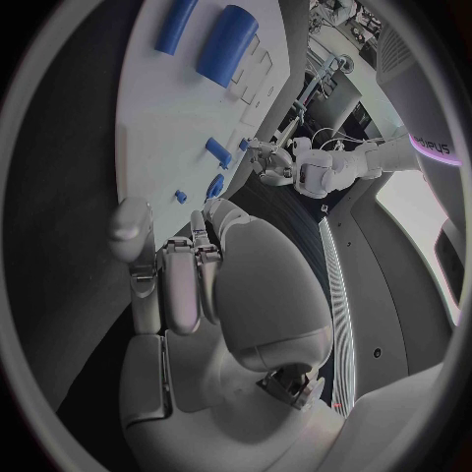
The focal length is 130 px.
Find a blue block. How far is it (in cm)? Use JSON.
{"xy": [213, 147], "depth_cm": 16.6}
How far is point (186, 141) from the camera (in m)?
0.132
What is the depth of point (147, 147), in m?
0.090
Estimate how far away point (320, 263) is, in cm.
181.8
